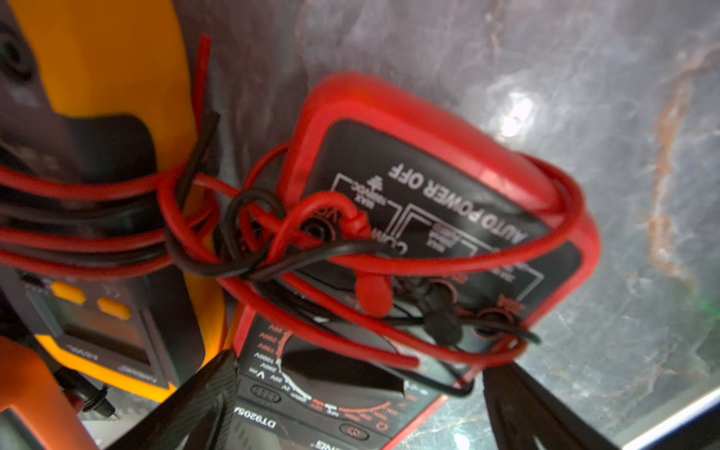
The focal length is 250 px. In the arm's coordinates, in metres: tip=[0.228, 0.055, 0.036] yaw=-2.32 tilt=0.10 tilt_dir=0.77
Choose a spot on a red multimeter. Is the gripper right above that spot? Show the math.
Red multimeter: pixel (453, 197)
Where the gripper would land: (357, 364)
Offset right in the picture ~ 0.024 m
Offset up in the picture ~ 0.065 m
Picture right, in the arm's axes = (cos(yaw), sin(yaw)) = (cos(-2.32), sin(-2.32)) = (-0.681, -0.732)
Picture up, in the arm's axes = (-sin(yaw), cos(yaw)) = (0.732, -0.681)
Move = offset right * picture right + offset up * picture up = 0.024 * (-0.681, -0.732) + 0.065 * (0.732, -0.681) = (0.031, -0.062) m
Goal = tip + move = (0.228, 0.055) + (0.031, -0.062) = (0.259, -0.007) m
Length of the move = sqrt(0.031**2 + (-0.062)**2) = 0.069 m
Lined up (within 0.02 m)? 0.069 >= 0.02, so no
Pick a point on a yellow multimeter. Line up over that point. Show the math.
Yellow multimeter: pixel (96, 108)
Where the gripper would land: (357, 364)
Offset right in the picture ~ -0.058 m
Offset up in the picture ~ 0.084 m
Picture right, in the arm's axes = (cos(yaw), sin(yaw)) = (cos(-2.32), sin(-2.32)) = (-0.681, -0.732)
Picture up, in the arm's axes = (-sin(yaw), cos(yaw)) = (0.732, -0.681)
Move = offset right * picture right + offset up * picture up = -0.058 * (-0.681, -0.732) + 0.084 * (0.732, -0.681) = (0.101, -0.015) m
Goal = tip + move = (0.228, 0.055) + (0.101, -0.015) = (0.329, 0.040) m
Length of the move = sqrt(0.101**2 + (-0.015)**2) = 0.102 m
Already lined up (within 0.02 m)? 0.102 >= 0.02, so no
